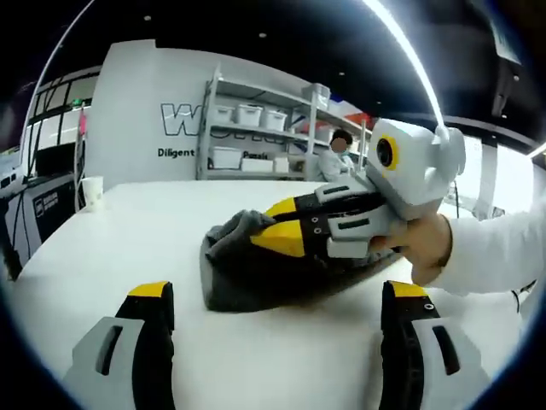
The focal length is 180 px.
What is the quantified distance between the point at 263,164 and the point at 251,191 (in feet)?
6.234

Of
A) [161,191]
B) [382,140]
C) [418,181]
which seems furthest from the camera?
[161,191]

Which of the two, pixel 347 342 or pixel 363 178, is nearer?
pixel 347 342

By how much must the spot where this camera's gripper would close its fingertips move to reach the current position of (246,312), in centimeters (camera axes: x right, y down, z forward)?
(-2.4, 4.4, 1.4)

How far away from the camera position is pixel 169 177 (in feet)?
7.147

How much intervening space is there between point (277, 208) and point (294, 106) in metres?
3.007

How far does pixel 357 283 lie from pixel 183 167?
257.7 cm

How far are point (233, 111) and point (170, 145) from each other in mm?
975

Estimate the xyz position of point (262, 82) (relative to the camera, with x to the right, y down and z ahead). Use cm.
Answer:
(-23.8, -204.2, 252.3)

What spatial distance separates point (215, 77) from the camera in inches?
62.56

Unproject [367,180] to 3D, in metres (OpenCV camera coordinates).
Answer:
(0.092, -0.025, 0.167)

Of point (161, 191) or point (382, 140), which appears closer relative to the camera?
point (382, 140)

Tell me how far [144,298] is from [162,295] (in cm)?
1.1

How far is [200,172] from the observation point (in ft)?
7.438

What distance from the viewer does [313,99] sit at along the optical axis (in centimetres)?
237.8

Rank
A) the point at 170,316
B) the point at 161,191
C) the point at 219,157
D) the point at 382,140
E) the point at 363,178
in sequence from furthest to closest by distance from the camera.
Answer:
the point at 219,157
the point at 161,191
the point at 363,178
the point at 382,140
the point at 170,316

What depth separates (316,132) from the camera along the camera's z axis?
308.7 cm

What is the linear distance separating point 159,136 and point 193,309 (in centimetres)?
255.7

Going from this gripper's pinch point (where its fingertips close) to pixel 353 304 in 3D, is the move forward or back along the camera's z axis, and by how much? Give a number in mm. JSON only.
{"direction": "forward", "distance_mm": 26}

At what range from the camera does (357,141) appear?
11.049 ft

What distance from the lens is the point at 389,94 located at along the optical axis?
2.994 metres

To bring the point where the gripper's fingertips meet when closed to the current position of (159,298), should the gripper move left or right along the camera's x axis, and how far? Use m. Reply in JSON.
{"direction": "left", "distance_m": 0.061}

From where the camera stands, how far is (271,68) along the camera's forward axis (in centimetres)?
255.0

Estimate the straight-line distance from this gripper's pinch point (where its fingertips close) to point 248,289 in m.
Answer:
0.046

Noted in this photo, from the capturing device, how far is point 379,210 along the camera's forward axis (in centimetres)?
13.5

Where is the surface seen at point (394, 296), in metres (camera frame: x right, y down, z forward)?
(0.065, 0.050, 0.074)

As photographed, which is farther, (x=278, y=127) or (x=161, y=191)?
(x=278, y=127)
